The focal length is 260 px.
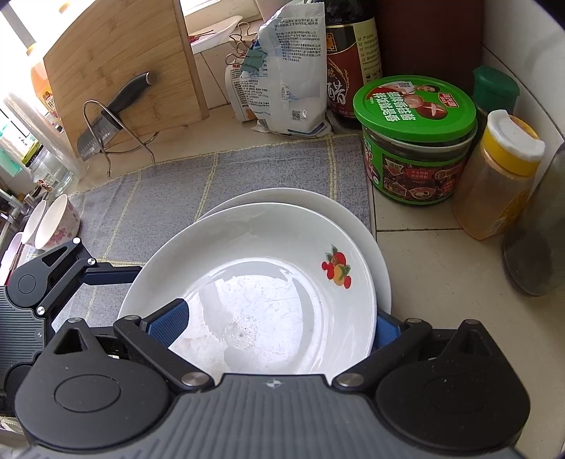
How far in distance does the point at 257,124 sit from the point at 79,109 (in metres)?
0.336

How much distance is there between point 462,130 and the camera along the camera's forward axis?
133 millimetres

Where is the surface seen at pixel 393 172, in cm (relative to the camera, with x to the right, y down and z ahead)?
(9.5, -5.4, 18.7)

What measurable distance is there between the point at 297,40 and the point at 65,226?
42.1cm

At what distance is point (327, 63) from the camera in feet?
0.697

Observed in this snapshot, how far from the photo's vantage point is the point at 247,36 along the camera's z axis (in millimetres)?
257

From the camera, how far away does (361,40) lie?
177 millimetres

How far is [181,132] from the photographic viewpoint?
39.4 centimetres

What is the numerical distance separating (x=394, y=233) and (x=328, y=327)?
112mm

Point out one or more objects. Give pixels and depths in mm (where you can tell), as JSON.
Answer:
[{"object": "yellow-capped spice bottle", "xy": [501, 176]}, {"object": "top plate", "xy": [264, 268], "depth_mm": 170}, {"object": "green-lidded jar", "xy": [413, 106], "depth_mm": 159}, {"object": "wooden cutting board", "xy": [117, 64], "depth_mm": 259}, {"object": "knife", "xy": [105, 119], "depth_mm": 317}]

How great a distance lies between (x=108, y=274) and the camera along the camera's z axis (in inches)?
7.14

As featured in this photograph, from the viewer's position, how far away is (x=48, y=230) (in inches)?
14.26

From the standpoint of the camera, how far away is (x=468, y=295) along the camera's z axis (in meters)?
0.159

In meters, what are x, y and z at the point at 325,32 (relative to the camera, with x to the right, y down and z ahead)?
(0.046, -0.184, 0.174)

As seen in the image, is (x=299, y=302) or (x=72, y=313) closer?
(x=299, y=302)

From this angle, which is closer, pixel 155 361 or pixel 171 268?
pixel 155 361

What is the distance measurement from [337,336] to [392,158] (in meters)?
0.133
